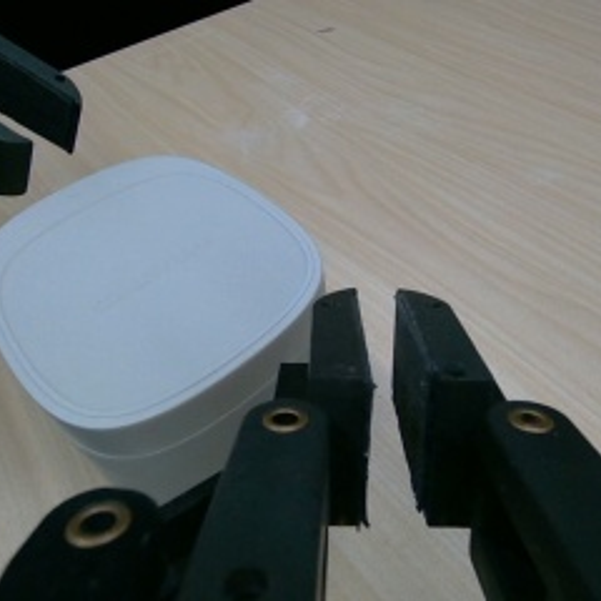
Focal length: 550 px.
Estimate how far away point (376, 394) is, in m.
0.235
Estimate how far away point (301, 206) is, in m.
0.322
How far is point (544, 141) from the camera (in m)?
0.350
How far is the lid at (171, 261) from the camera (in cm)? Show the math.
Actual size: about 7.2 cm
Opposite edges: (13, 367), (266, 199)
Size in the image = sqrt((266 - 13)^2 + (367 - 199)^2) = 304 px
Distance = focal length * actual size / size in the image = 550 * 7.2 / 304 = 13.0 cm
